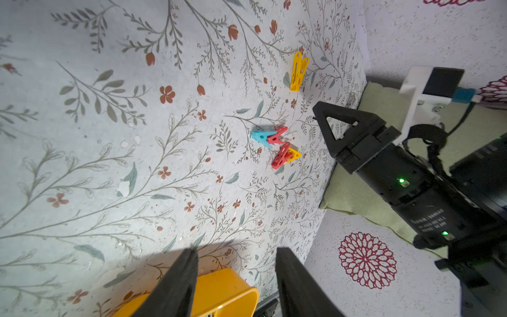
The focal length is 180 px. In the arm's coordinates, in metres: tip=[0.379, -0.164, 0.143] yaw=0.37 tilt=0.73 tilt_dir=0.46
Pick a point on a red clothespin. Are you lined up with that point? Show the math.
Red clothespin: at (284, 155)
Spot straight below the gripper: (155, 166)
Offset right in the picture ≈ 0.223 m
Offset up in the picture ≈ -0.049 m, ignoring height (the point only appears above the landing spot because of the viewpoint)
Picture right, in the arm's axes = (cos(yaw), sin(yaw)) = (cos(0.37), sin(0.37)) = (0.932, 0.362)
Picture up, in the arm's axes = (-sin(yaw), cos(yaw)) = (-0.362, 0.932)
Move = offset right × picture right + offset up × picture up = 0.223 × (0.932, 0.362) + (-0.049) × (-0.362, 0.932) = (0.226, 0.035) m
New position = tip + move = (0.379, -0.164) + (0.226, 0.035) = (0.605, -0.129) m
Length of the move = √(0.226² + 0.035²) = 0.229 m
Lined up (within 0.02 m)? 0.229 ≥ 0.02, so no
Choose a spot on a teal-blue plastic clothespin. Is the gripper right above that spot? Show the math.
Teal-blue plastic clothespin: at (259, 135)
Spot straight below the gripper: (155, 166)
Offset right in the picture ≈ 0.151 m
Offset up in the picture ≈ 0.003 m
Picture right, in the arm's axes = (cos(yaw), sin(yaw)) = (cos(0.37), sin(0.37)) = (0.932, 0.362)
Picture up, in the arm's axes = (-sin(yaw), cos(yaw)) = (-0.362, 0.932)
Move = offset right × picture right + offset up × picture up = 0.151 × (0.932, 0.362) + 0.003 × (-0.362, 0.932) = (0.140, 0.057) m
New position = tip + move = (0.379, -0.164) + (0.140, 0.057) = (0.519, -0.107) m
Length of the move = √(0.140² + 0.057²) = 0.151 m
Lined up (within 0.02 m)? 0.151 ≥ 0.02, so no
